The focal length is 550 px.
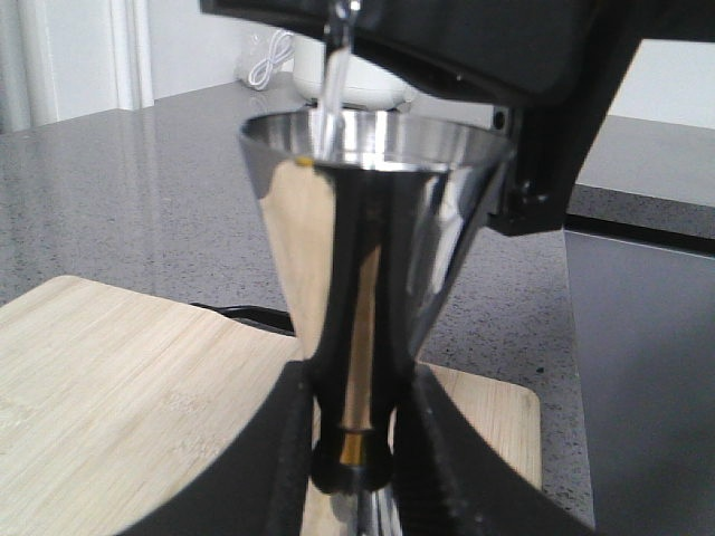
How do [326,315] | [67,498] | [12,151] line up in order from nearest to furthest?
[326,315] < [67,498] < [12,151]

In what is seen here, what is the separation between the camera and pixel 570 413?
284 mm

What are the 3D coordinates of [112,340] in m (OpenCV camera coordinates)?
(-0.123, 0.047, 0.276)

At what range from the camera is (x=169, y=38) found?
2.915ft

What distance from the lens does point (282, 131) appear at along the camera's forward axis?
107 mm

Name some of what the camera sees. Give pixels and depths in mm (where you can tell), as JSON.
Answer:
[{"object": "thin clear stream", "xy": [333, 83]}, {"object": "jigger", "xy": [358, 258], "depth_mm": 81}]

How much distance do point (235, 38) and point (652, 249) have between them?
832 millimetres

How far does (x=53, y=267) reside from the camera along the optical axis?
0.38m

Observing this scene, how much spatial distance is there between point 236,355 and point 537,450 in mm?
145

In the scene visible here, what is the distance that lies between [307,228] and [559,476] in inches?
8.52

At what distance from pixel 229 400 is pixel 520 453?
12.6 cm

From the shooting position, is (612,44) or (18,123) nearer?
(612,44)

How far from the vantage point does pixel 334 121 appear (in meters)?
0.12

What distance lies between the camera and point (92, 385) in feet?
0.81

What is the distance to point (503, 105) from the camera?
131 millimetres

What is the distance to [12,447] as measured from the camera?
0.21 meters

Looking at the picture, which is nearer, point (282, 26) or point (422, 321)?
point (422, 321)

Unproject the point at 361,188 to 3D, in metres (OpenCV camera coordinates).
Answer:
(0.000, -0.008, 0.074)
